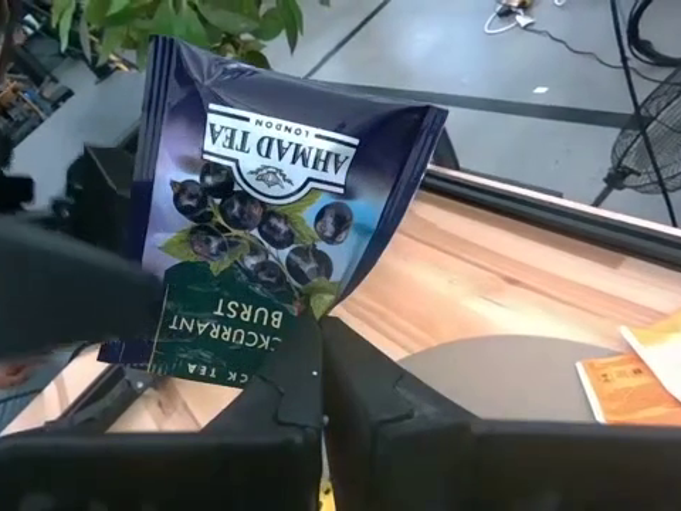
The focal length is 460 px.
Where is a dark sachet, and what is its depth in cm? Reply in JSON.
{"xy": [283, 161], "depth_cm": 9.5}
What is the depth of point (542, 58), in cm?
191.4
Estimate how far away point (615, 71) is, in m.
1.659
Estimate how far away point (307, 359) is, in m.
0.080
